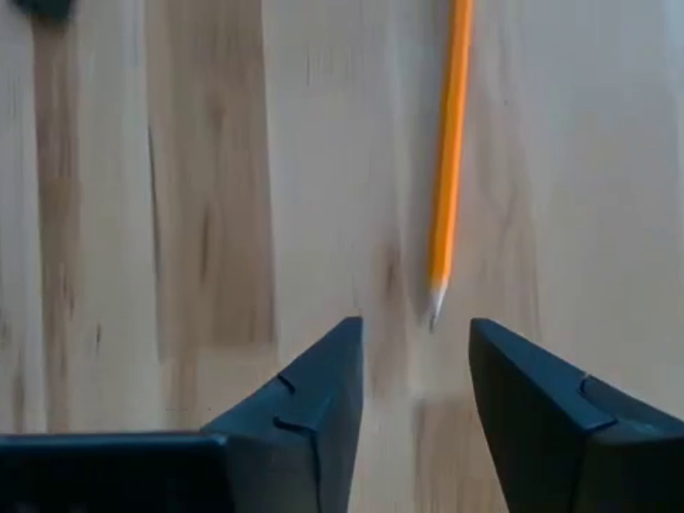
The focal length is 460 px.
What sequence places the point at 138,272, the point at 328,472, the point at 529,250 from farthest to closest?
the point at 138,272 → the point at 529,250 → the point at 328,472

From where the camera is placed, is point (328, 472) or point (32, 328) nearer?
point (328, 472)

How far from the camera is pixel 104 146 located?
0.574ft

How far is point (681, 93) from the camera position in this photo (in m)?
0.14

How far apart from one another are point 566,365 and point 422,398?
82 mm

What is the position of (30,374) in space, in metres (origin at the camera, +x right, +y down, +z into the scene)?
(-0.113, 0.043, 0.177)

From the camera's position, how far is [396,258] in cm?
15.5

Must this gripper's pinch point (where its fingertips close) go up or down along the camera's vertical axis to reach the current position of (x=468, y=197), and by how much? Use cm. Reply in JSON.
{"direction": "up", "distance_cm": 3.8}

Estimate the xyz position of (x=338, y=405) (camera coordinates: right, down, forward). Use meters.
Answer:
(0.000, 0.023, 0.071)

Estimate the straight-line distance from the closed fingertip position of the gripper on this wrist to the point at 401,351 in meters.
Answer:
0.05

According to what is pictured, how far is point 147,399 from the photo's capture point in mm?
169

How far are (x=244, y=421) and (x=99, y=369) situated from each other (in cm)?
13.5

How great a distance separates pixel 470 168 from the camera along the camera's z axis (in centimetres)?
15.1

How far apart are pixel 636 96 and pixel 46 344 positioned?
22.2 centimetres

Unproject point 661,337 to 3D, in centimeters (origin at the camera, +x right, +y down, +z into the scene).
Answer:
(10.2, 2.6, 13.9)

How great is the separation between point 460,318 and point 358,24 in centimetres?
10.6

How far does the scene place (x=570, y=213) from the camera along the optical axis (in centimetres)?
14.5

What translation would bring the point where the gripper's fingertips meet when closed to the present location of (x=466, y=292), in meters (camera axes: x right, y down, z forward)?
(0.022, -0.007, 0.042)

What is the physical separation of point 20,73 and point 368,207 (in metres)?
0.14

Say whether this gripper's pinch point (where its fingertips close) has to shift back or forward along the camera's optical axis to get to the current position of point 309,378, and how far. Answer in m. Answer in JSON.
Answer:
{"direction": "back", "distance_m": 0.034}

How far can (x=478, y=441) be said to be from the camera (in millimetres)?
148

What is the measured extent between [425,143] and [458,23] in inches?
1.62

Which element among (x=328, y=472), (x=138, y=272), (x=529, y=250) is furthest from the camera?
(x=138, y=272)

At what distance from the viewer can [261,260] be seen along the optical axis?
0.535ft

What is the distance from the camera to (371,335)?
0.510 feet

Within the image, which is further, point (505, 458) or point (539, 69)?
point (539, 69)

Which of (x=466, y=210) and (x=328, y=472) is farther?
(x=466, y=210)
